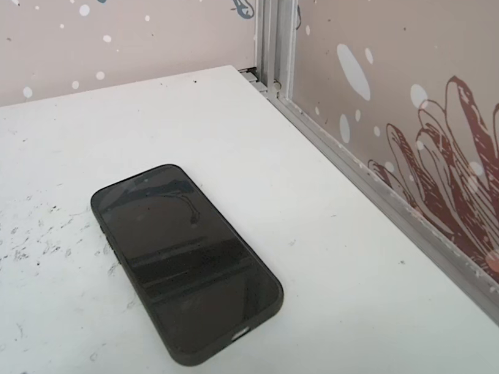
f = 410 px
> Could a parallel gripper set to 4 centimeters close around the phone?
Nope.
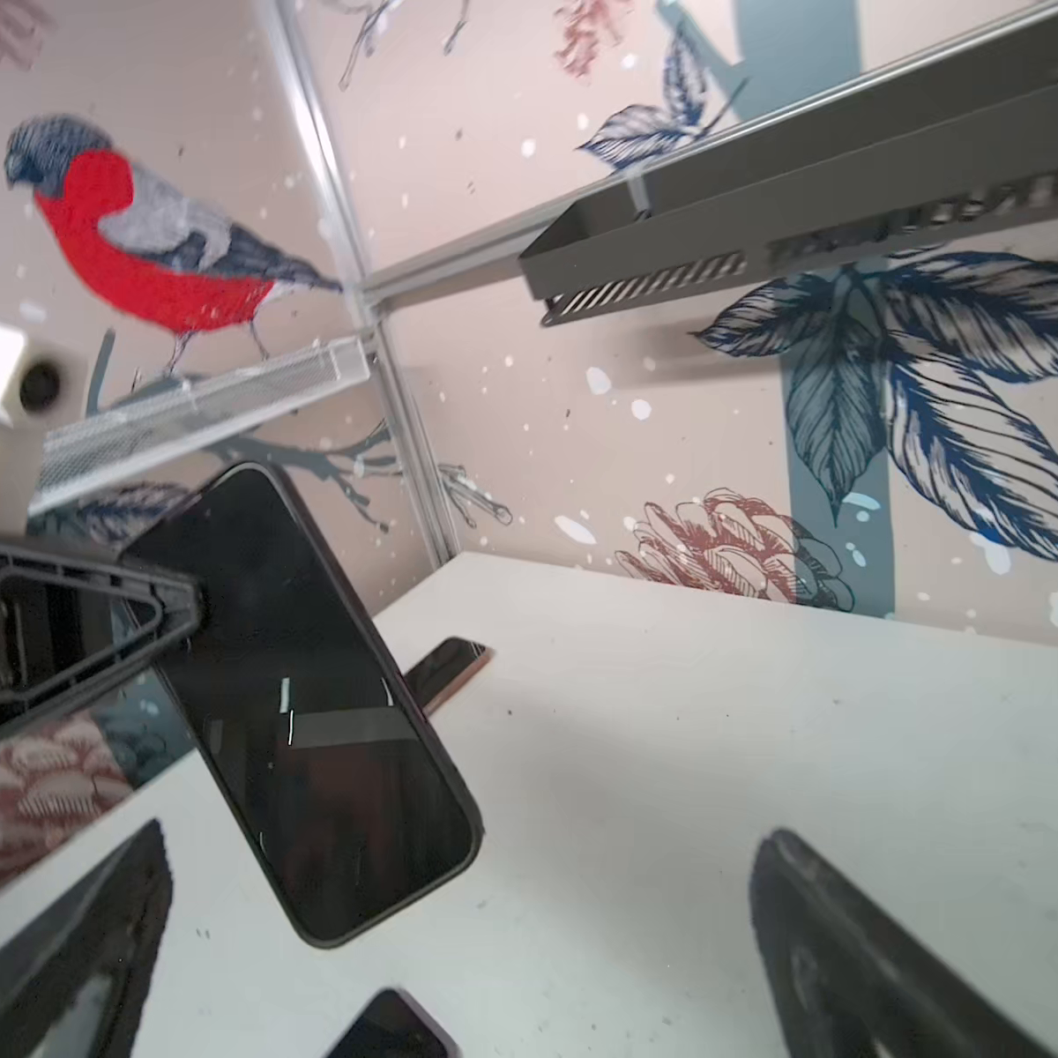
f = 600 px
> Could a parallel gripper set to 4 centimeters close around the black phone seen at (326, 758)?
Nope.
